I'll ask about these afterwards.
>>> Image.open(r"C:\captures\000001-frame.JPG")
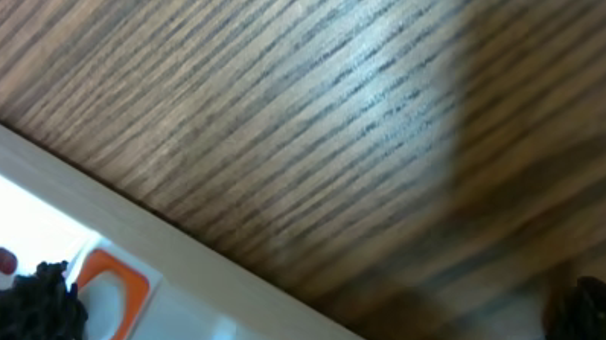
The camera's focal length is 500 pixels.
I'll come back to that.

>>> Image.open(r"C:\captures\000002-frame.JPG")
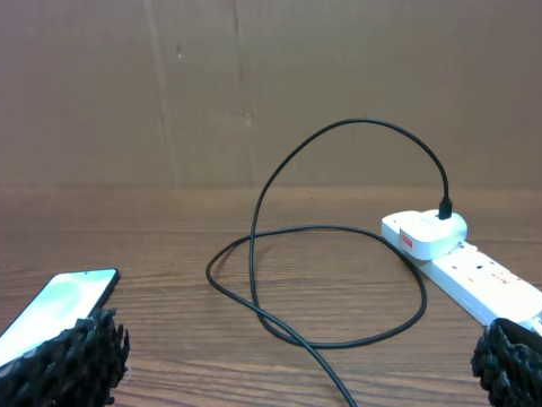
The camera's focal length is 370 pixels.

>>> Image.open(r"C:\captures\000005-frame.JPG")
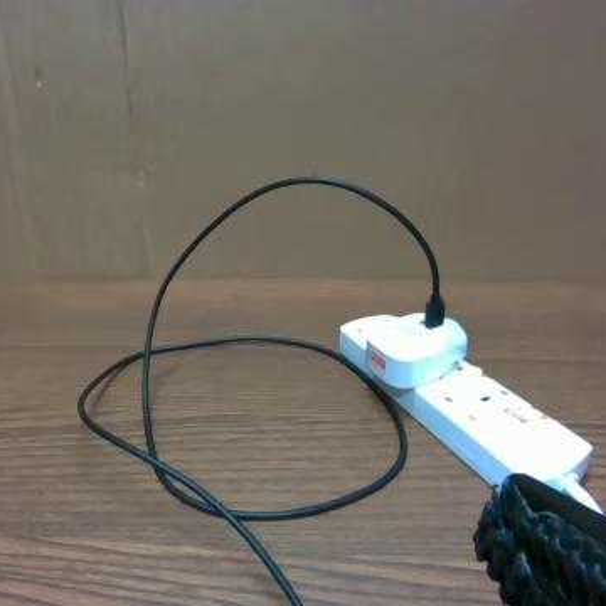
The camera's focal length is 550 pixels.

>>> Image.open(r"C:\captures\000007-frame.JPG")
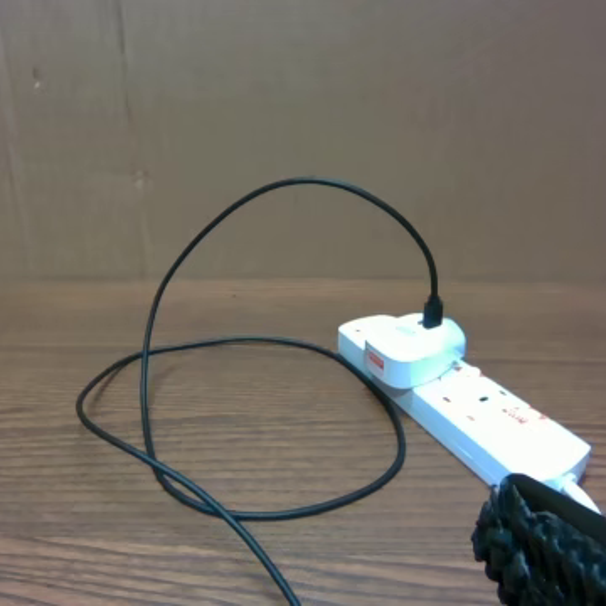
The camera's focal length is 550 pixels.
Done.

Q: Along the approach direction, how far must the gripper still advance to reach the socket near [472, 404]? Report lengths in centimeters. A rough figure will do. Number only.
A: 23
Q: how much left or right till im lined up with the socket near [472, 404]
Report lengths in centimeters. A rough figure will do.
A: right by 16
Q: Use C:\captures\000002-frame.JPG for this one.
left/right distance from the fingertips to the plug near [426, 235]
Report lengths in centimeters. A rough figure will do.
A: right by 12
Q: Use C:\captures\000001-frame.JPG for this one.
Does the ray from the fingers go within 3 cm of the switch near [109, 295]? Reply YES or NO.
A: NO.
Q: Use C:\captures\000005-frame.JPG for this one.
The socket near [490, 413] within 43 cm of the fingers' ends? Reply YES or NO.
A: YES.
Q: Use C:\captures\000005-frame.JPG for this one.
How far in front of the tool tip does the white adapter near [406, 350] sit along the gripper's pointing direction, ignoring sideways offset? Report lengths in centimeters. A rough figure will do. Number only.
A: 26
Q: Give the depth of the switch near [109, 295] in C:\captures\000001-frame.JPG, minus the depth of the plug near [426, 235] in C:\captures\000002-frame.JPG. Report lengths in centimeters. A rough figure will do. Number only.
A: -28
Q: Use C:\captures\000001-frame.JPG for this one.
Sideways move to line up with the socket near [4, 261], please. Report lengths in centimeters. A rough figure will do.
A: left by 7
